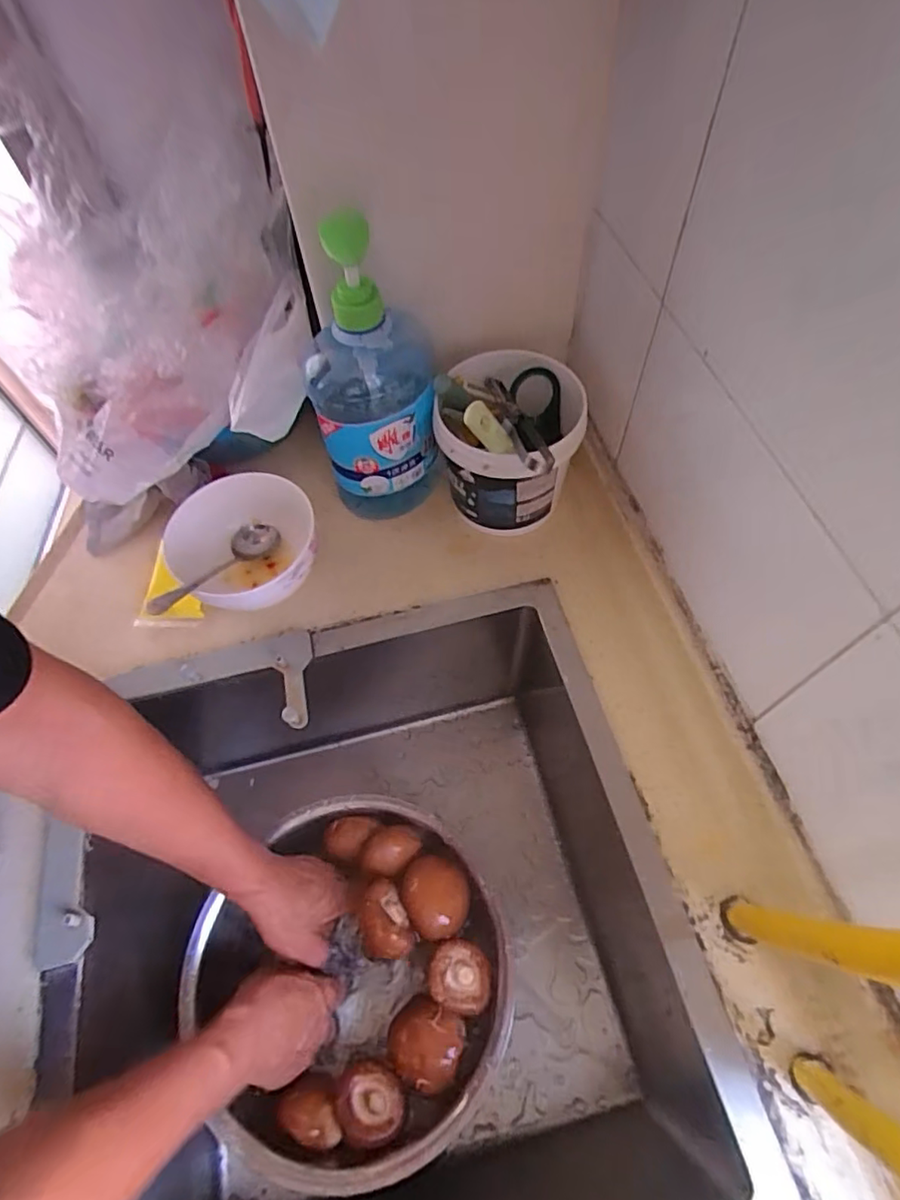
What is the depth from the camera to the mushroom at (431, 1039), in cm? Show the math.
Edges: (427, 995), (427, 1095)
Real span parallel to the image plane ≈ 8.2 cm
Apparent span = 1095 - 995 = 100 px
Focal length ≈ 580 px
Depth = focal length × real span / apparent span = 580 × 8.2 / 100 = 47.6 cm
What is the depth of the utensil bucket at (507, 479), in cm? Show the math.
Edges: (510, 349), (510, 536)
Real span parallel to the image plane ≈ 16.6 cm
Apparent span = 536 - 349 = 187 px
Depth = focal length × real span / apparent span = 580 × 16.6 / 187 = 51.5 cm
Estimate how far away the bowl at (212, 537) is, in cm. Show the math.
Edges: (162, 541), (315, 541)
Real span parallel to the image plane ≈ 13.6 cm
Apparent span = 315 - 162 = 153 px
Depth = focal length × real span / apparent span = 580 × 13.6 / 153 = 51.6 cm
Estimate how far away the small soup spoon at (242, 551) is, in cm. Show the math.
Edges: (147, 602), (279, 532)
Real span parallel to the image plane ≈ 12.8 cm
Apparent span = √((279 - 147)² + (602 - 532)²) = 149 px
Depth = focal length × real span / apparent span = 580 × 12.8 / 149 = 49.8 cm
